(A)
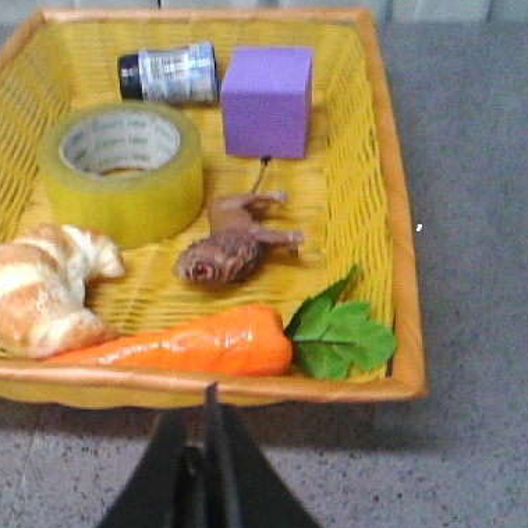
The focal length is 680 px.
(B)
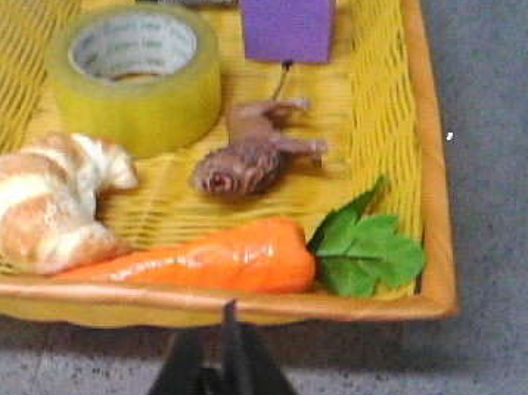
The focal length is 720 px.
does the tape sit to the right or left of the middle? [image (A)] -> Left
